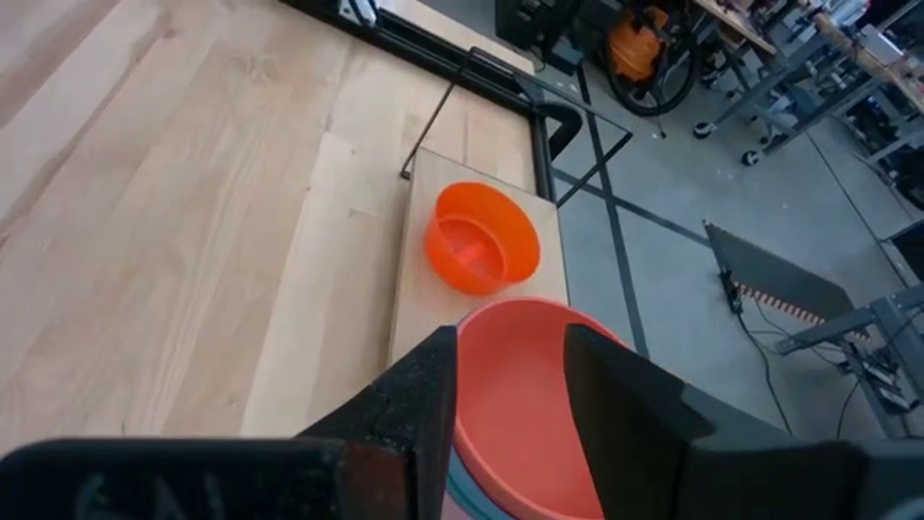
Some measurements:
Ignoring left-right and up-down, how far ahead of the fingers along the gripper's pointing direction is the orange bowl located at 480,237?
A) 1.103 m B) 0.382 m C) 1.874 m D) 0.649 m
B
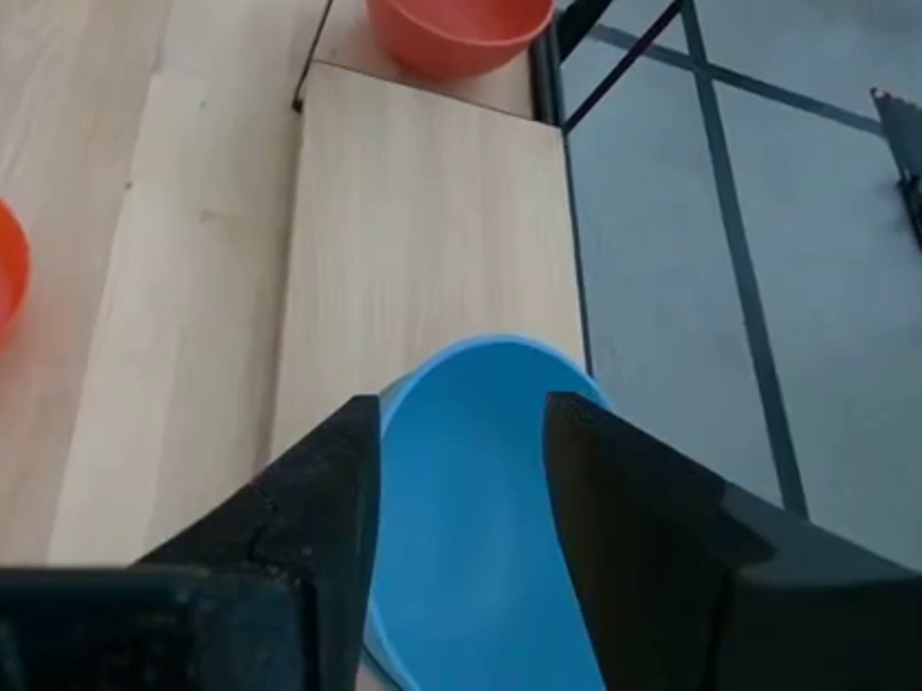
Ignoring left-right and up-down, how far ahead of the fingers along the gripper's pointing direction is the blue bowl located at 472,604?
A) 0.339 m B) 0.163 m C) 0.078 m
B
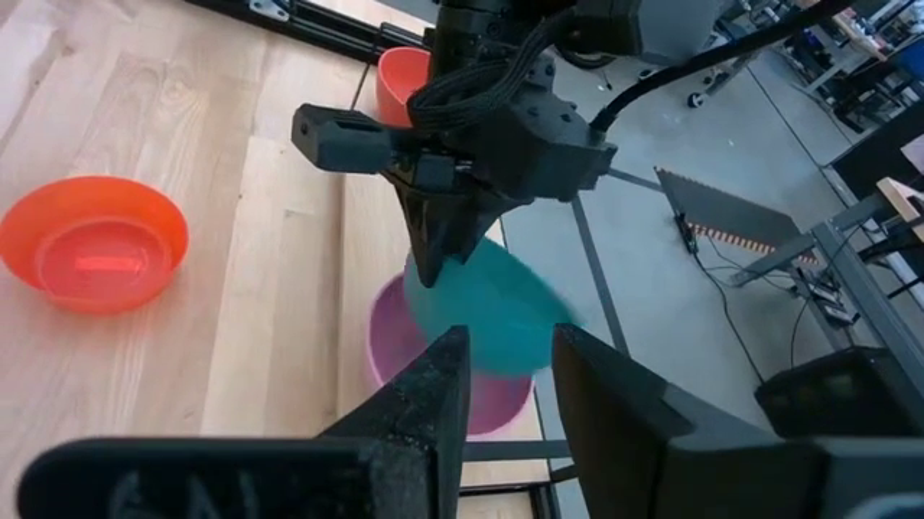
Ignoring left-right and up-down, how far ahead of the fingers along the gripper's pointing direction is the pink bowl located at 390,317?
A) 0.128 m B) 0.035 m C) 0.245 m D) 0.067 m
C
